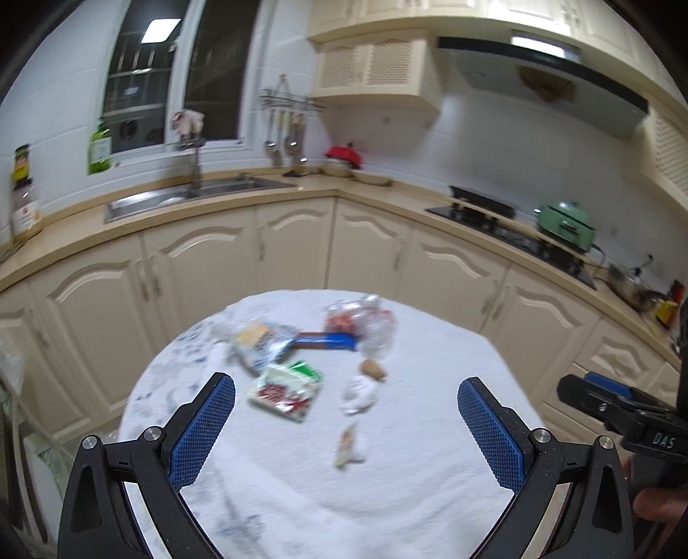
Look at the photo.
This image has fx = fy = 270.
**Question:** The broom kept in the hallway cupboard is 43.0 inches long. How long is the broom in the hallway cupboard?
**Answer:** 43.0 inches

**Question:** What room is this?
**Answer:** A kitchen

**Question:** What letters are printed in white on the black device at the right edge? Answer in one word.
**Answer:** DAS

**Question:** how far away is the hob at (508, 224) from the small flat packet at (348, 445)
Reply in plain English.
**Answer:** Around 107.3 centimeters.

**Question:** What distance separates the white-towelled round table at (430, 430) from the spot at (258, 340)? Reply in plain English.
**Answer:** Somewhere around 26.8 centimeters.

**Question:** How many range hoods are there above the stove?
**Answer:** One

